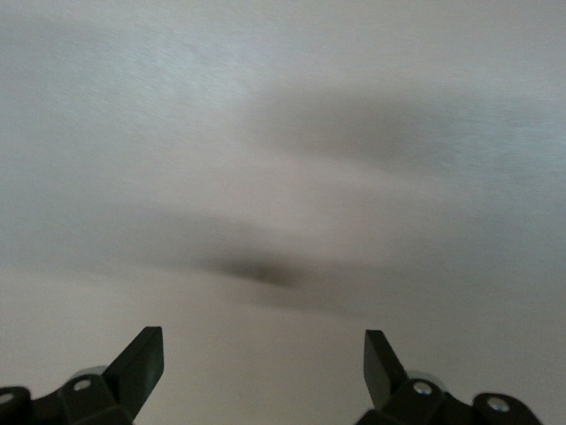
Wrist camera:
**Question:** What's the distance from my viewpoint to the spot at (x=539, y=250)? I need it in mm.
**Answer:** Somewhere near 199 mm.

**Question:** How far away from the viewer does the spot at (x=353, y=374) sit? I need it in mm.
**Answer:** Looks like 231 mm.

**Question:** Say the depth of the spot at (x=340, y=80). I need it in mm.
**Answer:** 177 mm from the camera.

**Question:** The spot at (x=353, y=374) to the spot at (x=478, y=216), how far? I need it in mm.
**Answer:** Roughly 130 mm in a straight line.

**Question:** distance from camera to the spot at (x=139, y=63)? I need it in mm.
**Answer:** It's 179 mm away.

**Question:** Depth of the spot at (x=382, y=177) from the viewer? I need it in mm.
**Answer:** 191 mm from the camera.

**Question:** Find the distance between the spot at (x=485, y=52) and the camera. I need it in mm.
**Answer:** I'd estimate 169 mm.

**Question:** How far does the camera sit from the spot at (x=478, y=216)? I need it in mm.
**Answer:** Approximately 195 mm.

